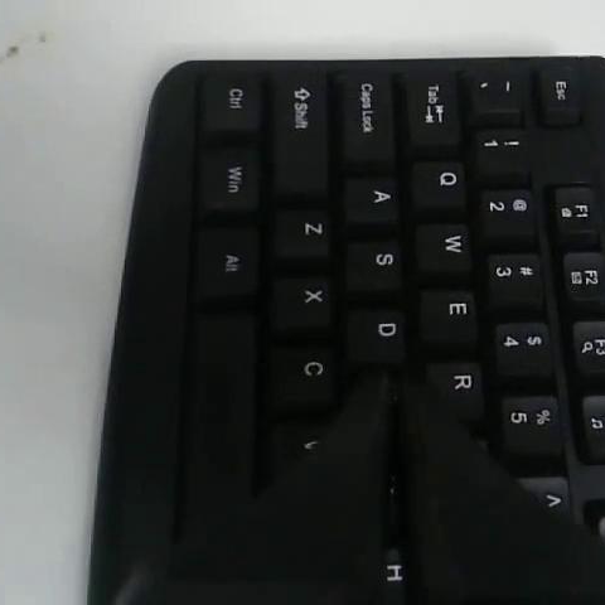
The camera sees the keyboard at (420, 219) at a depth of 7 in.
In the wrist camera view, aligning the jaws with the keyboard takes a move of 0 in to the right and 1 in up.
